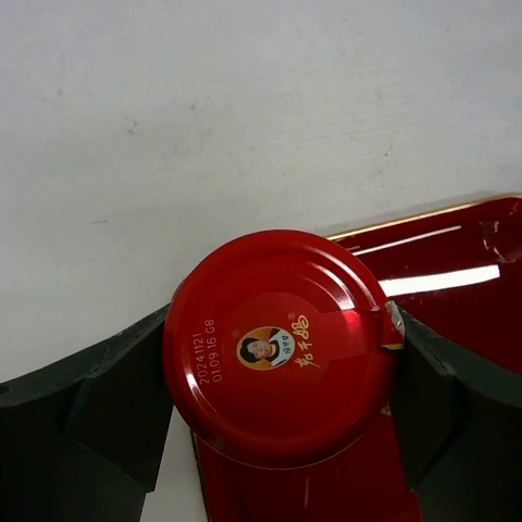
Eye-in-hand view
Q1. Give me the width of the red-lidded jar seen at (280, 370), please. (in cm) No need to be exact.
A1. 6

Q2. Work out how far the tray is from the camera's viewpoint. (in cm) No need to be exact.
A2. 27

Q3. how far apart the red-lidded jar seen at (280, 370) and the tray seen at (488, 272)
(in cm) No need to be exact.
A3. 20

